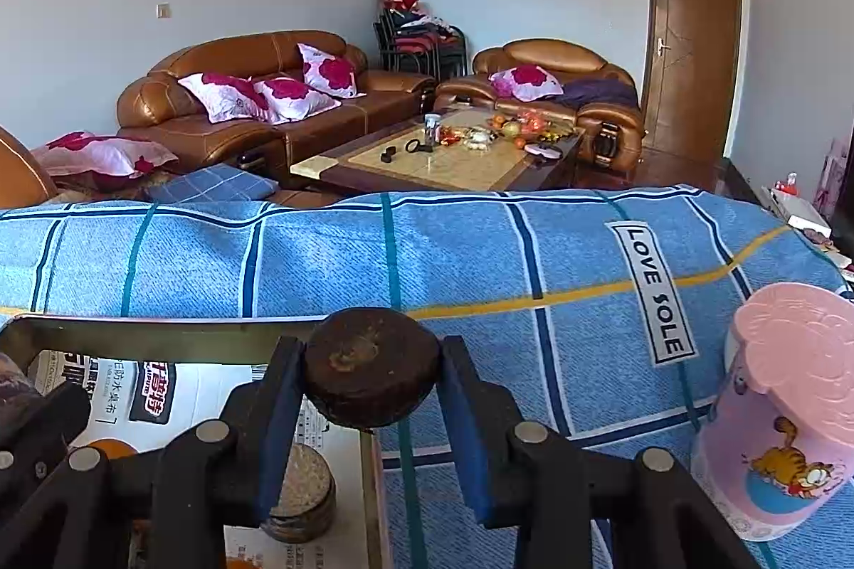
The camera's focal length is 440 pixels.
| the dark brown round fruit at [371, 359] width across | 34mm |
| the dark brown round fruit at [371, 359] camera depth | 106mm |
